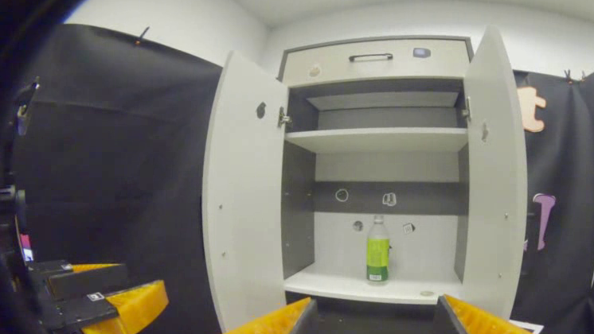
Where along the depth axis is point [537, 295], counting from the camera? Measure in cm. Answer in JSON.
Answer:
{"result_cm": 61.3}
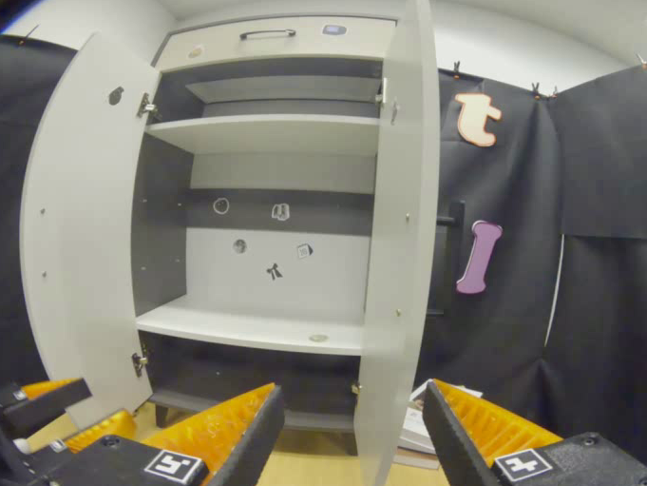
Where along the depth axis is point [276, 227], counting from the camera? Measure in cm. Answer in JSON.
Answer:
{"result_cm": 77.0}
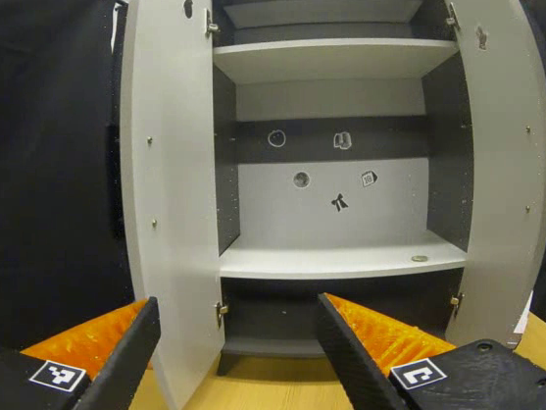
Where along the depth axis is point [150, 0], counting from the camera? Measure in cm. Answer in JSON.
Answer:
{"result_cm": 25.2}
